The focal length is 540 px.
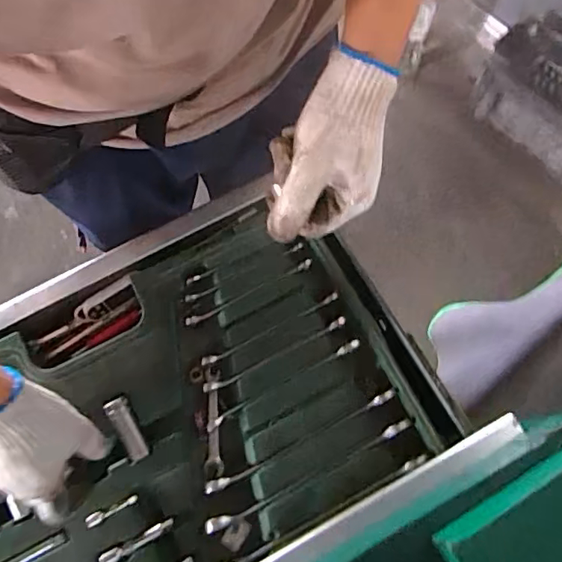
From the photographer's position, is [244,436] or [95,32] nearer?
[95,32]

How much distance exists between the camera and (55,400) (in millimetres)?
466

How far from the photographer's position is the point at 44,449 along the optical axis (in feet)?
1.474

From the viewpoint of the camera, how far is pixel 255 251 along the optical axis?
24.74 inches

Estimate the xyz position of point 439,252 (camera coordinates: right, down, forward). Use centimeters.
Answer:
(45.4, -8.0, 155.7)

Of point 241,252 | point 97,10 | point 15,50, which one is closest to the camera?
point 97,10

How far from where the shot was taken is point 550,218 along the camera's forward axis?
5.274 feet

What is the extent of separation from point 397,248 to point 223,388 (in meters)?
1.106

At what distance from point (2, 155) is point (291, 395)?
1.260 ft

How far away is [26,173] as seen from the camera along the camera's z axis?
0.534 metres

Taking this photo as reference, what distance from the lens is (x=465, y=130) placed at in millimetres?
1726

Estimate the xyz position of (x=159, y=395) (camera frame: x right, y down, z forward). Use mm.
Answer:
(-132, 125, 571)

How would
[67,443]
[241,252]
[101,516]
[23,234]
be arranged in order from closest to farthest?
[67,443] < [101,516] < [241,252] < [23,234]

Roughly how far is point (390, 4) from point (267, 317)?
33.7cm

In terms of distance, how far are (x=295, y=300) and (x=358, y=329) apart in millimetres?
78

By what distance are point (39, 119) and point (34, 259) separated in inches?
45.82

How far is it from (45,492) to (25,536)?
0.416ft

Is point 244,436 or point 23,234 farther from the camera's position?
point 23,234

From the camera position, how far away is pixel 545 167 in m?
1.633

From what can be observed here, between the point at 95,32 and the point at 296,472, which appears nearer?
the point at 95,32

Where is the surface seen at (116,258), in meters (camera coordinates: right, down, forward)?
(-0.189, -0.025, 0.607)

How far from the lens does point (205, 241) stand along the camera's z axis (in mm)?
623

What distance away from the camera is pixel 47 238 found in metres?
1.540
